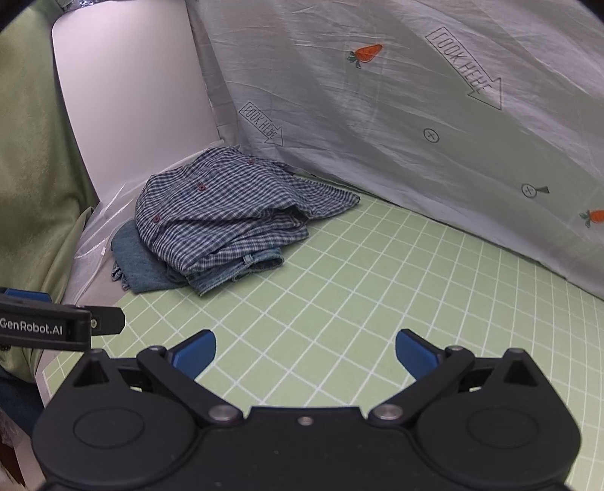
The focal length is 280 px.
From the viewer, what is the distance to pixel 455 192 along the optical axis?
17.56 inches

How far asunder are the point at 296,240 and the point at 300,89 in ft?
1.080

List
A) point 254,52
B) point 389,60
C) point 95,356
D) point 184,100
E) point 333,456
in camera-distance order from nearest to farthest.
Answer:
1. point 333,456
2. point 95,356
3. point 389,60
4. point 254,52
5. point 184,100

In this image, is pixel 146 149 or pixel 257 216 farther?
pixel 146 149

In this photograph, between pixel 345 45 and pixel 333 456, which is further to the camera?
pixel 345 45

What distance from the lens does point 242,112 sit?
60.2cm

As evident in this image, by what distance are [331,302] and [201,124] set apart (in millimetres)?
618

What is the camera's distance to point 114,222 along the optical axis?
1.671ft

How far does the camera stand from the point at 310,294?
0.372m

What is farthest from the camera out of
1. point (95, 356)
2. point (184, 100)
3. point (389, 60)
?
point (184, 100)

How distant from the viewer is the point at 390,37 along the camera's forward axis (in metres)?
0.328

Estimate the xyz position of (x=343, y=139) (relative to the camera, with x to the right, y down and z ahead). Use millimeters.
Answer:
(72, -246, 533)

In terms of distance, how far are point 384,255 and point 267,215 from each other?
0.192 m

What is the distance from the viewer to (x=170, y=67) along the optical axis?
53.3cm

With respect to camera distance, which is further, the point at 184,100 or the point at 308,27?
the point at 184,100

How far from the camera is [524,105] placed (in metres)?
0.254

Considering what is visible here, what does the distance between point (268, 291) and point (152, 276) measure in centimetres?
19.7

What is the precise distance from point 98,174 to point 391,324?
0.653 meters

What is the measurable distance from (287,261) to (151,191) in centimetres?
30.2

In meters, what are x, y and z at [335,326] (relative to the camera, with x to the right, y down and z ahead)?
(0.033, 0.081, 0.333)

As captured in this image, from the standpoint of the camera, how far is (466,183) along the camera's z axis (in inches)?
16.52

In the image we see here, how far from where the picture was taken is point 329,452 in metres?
0.044

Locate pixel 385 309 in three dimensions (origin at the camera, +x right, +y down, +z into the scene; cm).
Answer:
(9.9, 6.3, 34.7)
